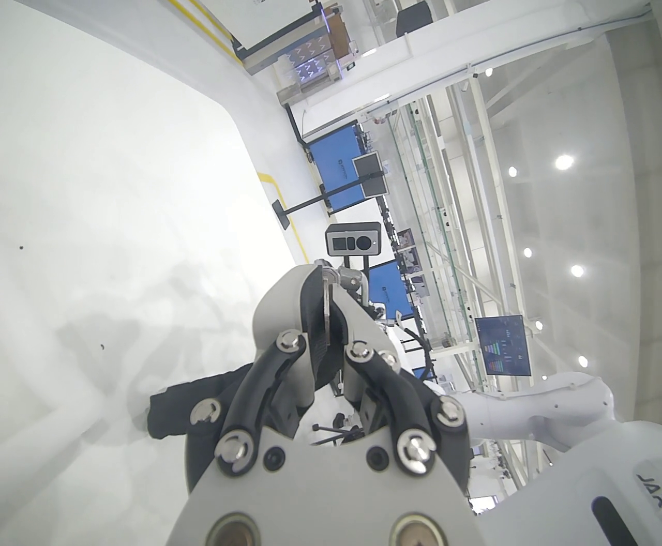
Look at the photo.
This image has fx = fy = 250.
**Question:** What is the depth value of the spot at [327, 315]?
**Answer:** about 13 centimetres

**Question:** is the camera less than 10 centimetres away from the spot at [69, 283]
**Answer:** no

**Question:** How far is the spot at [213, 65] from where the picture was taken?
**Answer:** about 222 centimetres

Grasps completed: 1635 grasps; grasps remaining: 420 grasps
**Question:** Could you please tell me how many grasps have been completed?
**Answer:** So far, 1635 grasps have been completed.

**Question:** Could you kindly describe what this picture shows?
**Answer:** A gripper with black linkages and metal bolts reaches over a white surface in a bright, white indoor space, with a white robot arm, blue panels, a hanging screen and ceiling lights in view, all turned sideways.

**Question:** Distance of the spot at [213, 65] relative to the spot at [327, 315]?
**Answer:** about 315 centimetres

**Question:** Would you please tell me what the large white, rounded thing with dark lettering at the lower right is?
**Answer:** It appears to be part of a white robot arm.

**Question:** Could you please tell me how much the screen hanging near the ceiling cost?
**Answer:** Sorry, the photo can't show its price.

